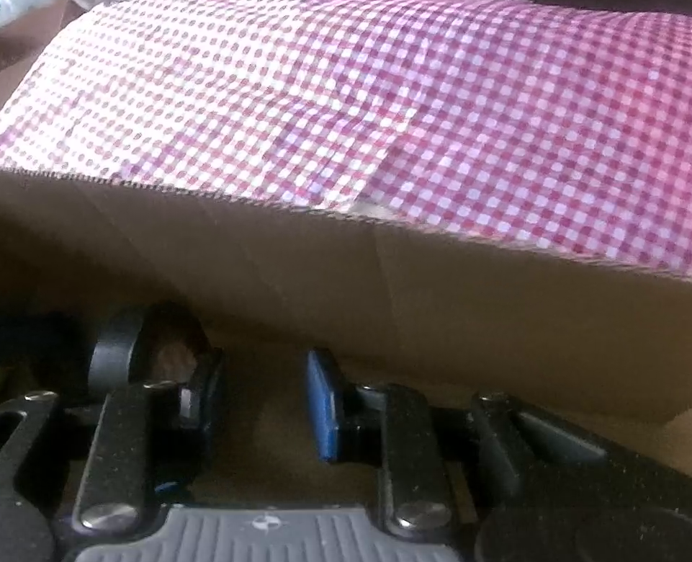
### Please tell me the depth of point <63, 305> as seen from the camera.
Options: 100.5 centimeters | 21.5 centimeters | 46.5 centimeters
21.5 centimeters

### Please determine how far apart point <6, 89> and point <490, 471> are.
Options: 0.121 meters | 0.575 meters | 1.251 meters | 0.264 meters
1.251 meters

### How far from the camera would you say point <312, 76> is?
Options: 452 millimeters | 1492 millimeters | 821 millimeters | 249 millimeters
249 millimeters

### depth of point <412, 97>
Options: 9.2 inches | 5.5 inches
9.2 inches

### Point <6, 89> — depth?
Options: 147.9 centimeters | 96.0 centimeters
96.0 centimeters

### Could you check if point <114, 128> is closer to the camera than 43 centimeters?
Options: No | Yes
Yes

